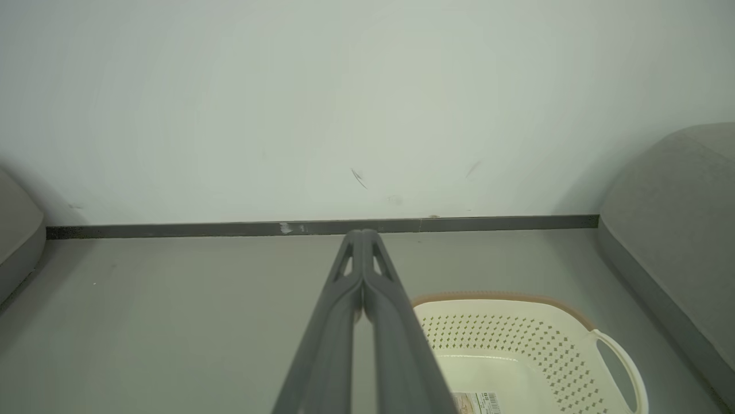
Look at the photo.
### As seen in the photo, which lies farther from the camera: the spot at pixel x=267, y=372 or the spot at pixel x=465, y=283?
the spot at pixel x=465, y=283

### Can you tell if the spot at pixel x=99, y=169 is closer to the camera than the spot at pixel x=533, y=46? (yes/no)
no

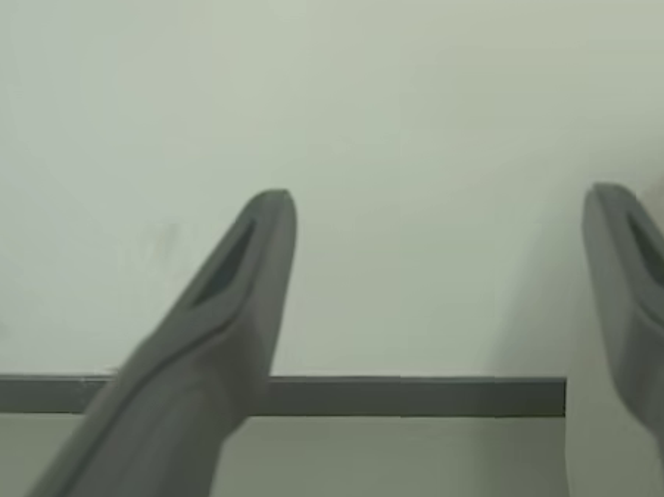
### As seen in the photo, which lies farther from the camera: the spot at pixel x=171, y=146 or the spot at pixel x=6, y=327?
the spot at pixel x=6, y=327

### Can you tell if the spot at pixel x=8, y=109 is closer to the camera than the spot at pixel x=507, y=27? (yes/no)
no

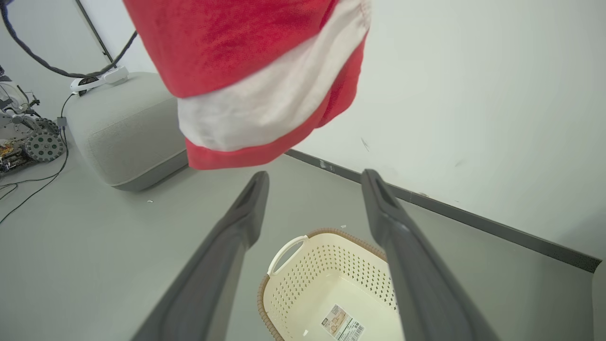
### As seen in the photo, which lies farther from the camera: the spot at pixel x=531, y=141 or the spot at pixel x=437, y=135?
the spot at pixel x=437, y=135

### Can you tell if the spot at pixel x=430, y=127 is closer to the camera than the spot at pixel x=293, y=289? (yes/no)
no

